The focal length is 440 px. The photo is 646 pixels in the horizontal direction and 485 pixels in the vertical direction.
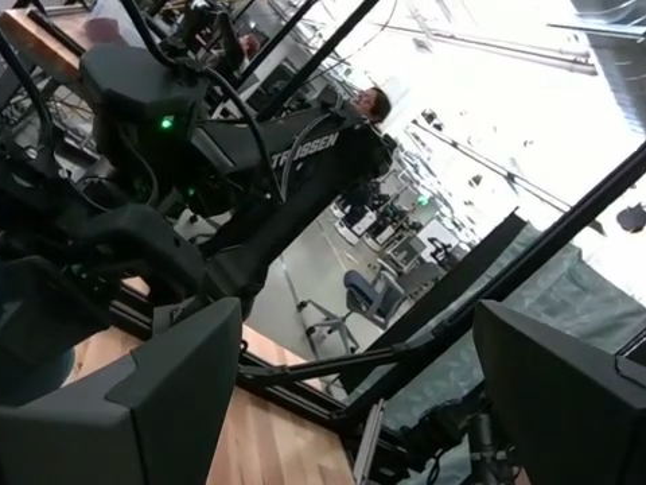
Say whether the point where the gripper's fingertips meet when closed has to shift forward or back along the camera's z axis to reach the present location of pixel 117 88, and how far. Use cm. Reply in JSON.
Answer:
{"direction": "forward", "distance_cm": 15.1}

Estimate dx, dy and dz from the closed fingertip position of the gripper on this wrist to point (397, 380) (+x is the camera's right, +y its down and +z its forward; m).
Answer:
(0.128, 0.236, 0.695)

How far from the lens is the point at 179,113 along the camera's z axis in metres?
0.293

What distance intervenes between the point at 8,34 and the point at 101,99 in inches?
53.39

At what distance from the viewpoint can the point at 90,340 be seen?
531mm

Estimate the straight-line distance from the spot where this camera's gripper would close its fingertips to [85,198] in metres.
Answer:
0.233

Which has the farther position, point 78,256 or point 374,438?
point 374,438

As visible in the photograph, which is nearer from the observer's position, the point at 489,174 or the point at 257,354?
the point at 257,354

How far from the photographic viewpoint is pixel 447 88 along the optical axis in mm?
4742

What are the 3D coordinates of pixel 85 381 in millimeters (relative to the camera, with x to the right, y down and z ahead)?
(-35, 20, 64)

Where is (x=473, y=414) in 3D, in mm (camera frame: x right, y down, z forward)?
(319, 364, 914)

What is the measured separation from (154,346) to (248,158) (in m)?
0.325

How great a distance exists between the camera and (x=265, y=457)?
616 mm

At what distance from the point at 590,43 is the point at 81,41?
279.1 cm

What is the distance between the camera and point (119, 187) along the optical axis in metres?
0.301

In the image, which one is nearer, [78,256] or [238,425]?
[78,256]

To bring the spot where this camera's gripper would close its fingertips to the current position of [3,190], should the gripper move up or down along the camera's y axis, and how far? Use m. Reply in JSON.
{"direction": "up", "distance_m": 0.048}

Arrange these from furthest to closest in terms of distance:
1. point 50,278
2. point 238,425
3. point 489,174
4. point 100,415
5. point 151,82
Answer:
point 489,174 → point 238,425 → point 151,82 → point 50,278 → point 100,415

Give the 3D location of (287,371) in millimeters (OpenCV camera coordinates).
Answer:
(-59, 215, 728)

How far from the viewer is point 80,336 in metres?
0.256

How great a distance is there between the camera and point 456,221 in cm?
464.0

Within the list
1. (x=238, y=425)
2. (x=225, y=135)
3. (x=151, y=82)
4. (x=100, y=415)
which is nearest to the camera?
(x=100, y=415)

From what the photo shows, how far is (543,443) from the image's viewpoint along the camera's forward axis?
7.9 cm

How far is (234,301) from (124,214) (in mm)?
149

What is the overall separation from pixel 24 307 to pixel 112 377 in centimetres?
21.1

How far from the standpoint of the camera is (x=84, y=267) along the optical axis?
0.242m

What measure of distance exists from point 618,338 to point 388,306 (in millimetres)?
1693
